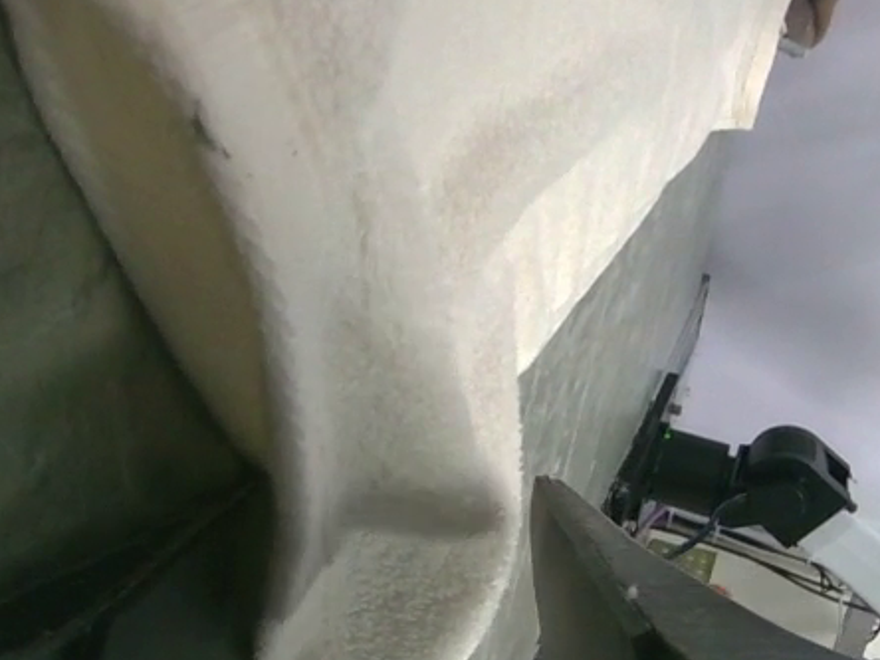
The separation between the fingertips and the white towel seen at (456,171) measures 0.070 metres.
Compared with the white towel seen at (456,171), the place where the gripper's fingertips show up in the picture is lower.
